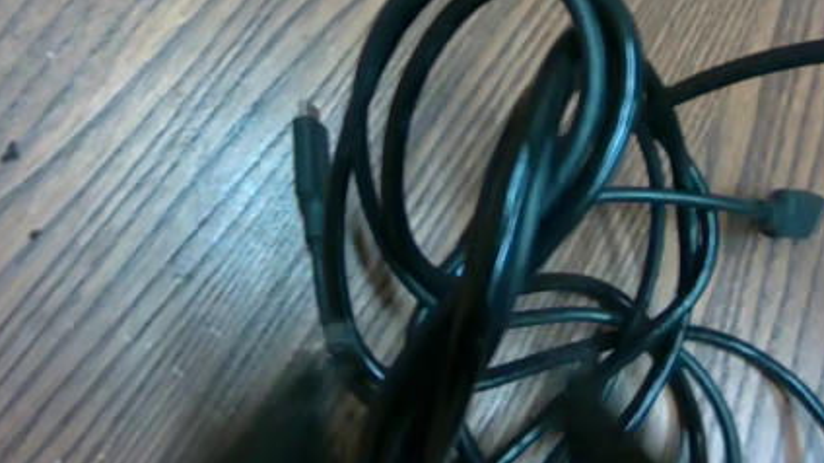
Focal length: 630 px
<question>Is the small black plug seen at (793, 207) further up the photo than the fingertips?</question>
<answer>Yes.</answer>
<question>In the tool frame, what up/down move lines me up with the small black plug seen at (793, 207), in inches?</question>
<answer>1.0 inches down.</answer>
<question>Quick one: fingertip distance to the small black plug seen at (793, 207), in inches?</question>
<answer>Around 5.8 inches.</answer>
